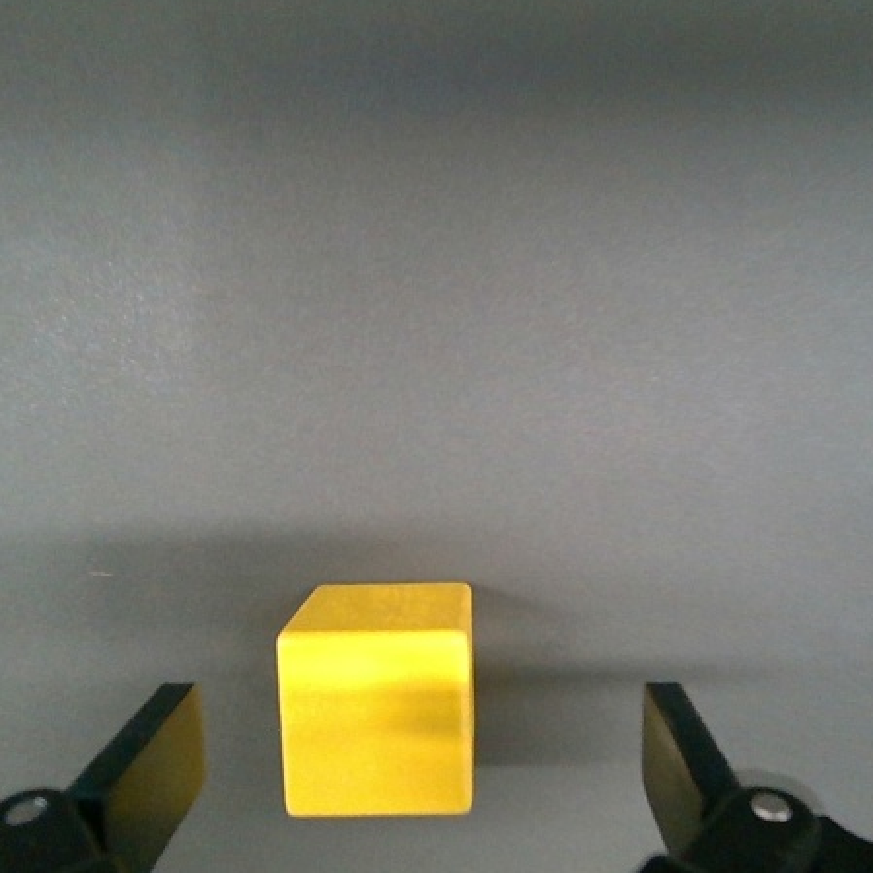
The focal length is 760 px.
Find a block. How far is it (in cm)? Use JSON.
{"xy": [376, 656], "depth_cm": 19.1}
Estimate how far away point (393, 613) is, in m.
0.209
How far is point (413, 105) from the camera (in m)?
0.231
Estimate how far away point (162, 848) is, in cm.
13.3
